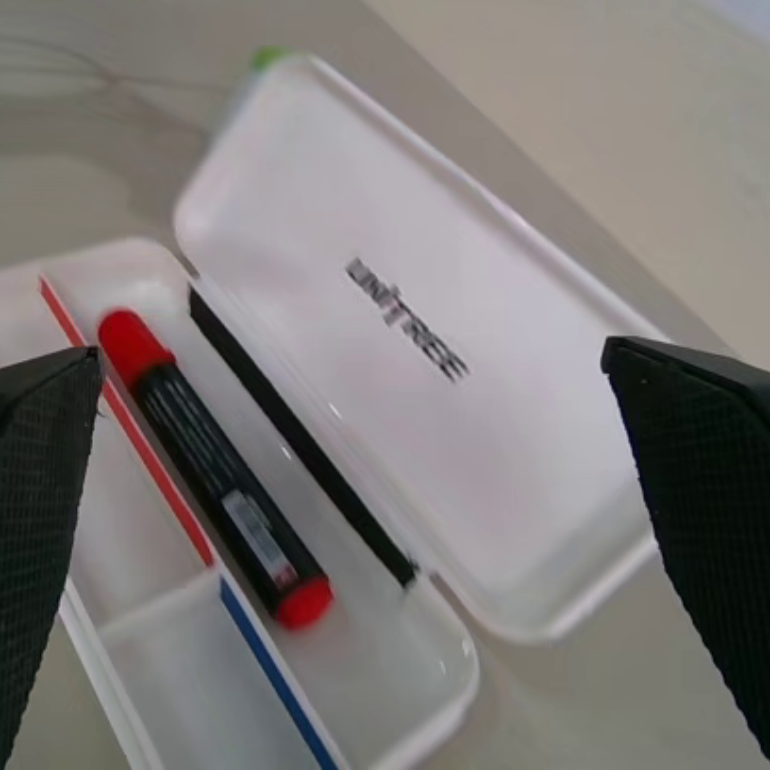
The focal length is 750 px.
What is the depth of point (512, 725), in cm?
20.4
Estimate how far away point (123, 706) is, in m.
0.175
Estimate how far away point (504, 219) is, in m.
0.216
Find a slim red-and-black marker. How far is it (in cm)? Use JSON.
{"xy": [289, 580], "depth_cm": 20.5}
